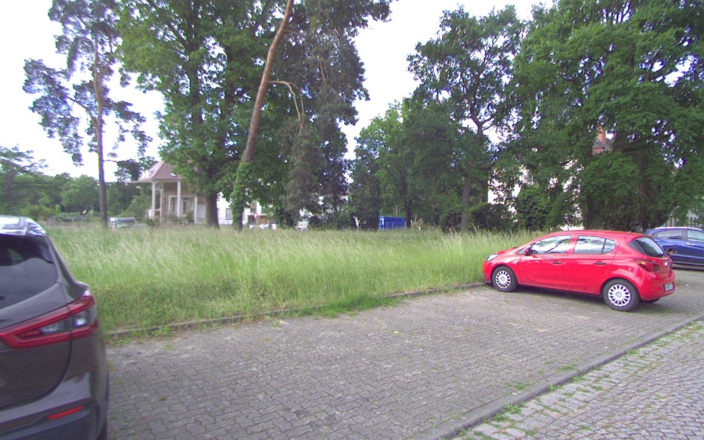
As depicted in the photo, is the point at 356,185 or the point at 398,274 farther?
the point at 356,185

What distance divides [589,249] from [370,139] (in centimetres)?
4591

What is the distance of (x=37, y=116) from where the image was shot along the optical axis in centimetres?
3916

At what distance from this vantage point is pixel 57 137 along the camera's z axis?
39731mm

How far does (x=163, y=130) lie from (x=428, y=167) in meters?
18.9

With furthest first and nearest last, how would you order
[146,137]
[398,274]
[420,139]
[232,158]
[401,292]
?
[146,137], [420,139], [232,158], [398,274], [401,292]

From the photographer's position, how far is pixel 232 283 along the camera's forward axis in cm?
834

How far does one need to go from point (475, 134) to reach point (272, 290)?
30.7 m

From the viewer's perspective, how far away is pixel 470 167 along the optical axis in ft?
106

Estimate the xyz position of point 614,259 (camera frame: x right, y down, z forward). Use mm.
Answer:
(5058, 742, 8354)

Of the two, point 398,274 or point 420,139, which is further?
point 420,139

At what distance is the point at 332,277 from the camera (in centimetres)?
889

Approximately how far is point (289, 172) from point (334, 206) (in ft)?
108

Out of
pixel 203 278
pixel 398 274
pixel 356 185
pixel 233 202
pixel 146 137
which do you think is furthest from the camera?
pixel 356 185

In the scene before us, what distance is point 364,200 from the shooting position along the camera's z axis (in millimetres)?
56363

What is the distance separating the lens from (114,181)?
39438 mm

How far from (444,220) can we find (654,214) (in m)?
25.0

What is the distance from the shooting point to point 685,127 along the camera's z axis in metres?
30.3

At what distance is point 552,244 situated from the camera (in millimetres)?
10725

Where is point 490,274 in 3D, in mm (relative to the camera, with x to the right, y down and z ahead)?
(3343, 1272, 10512)

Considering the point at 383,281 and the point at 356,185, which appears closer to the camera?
the point at 383,281

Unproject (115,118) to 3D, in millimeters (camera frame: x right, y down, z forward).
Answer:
(-21953, -9016, 41697)

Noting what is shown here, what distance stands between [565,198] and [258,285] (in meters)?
35.8
